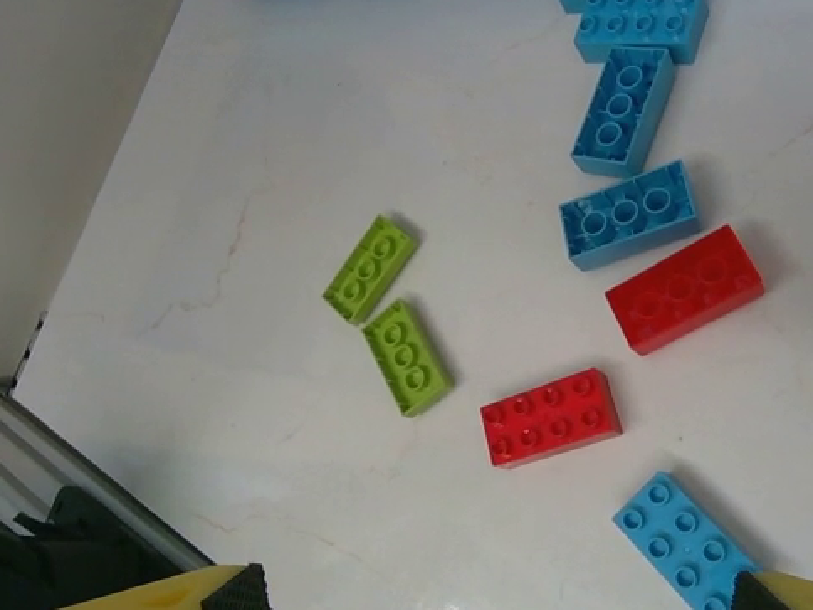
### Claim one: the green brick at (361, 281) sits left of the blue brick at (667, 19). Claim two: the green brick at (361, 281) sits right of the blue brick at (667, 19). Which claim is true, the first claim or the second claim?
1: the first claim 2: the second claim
1

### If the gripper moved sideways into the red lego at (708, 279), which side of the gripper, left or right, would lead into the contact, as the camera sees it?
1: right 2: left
1

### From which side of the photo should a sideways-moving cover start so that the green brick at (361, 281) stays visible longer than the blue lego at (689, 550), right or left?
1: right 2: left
1

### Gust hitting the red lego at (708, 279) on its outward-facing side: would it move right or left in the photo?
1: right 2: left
2

